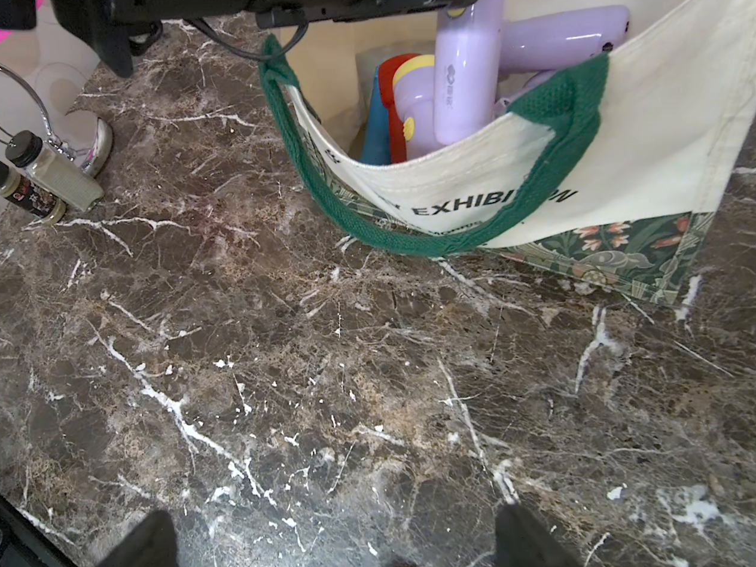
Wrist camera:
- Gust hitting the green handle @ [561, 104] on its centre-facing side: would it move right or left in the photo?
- Right
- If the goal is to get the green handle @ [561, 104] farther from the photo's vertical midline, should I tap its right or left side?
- Left
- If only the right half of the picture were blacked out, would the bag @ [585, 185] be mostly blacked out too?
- Yes
